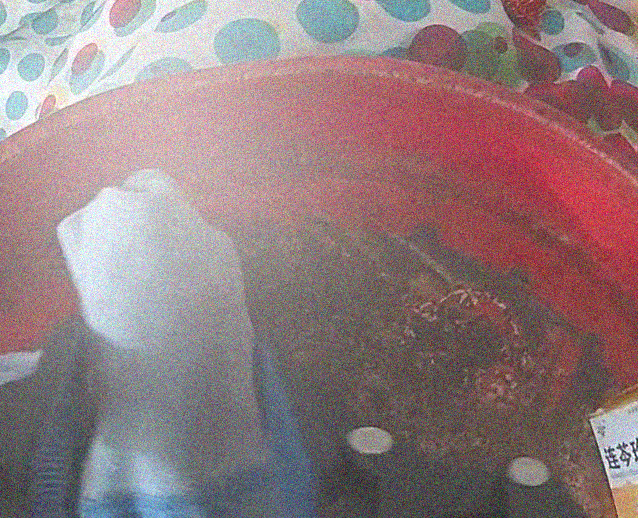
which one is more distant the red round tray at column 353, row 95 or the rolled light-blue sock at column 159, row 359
The red round tray

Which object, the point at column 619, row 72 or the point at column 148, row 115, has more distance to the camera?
The point at column 619, row 72

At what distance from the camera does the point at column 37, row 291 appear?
About 159 mm

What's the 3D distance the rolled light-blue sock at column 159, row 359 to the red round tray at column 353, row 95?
About 109 mm

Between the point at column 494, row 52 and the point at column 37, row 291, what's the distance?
About 202 mm

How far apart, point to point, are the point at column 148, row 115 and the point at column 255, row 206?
About 48 mm

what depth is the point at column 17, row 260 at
About 158 mm

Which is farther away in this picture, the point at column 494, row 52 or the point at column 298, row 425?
The point at column 494, row 52

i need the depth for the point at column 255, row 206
About 184 mm

